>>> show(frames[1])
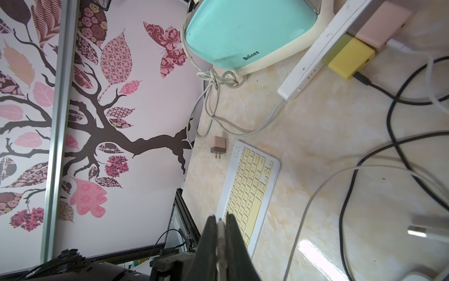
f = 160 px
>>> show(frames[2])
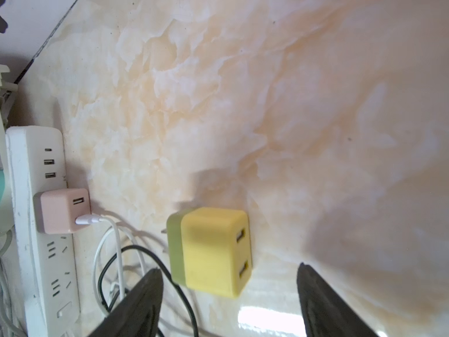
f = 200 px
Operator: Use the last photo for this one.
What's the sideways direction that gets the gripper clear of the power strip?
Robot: right
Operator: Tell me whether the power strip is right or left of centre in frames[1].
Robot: right
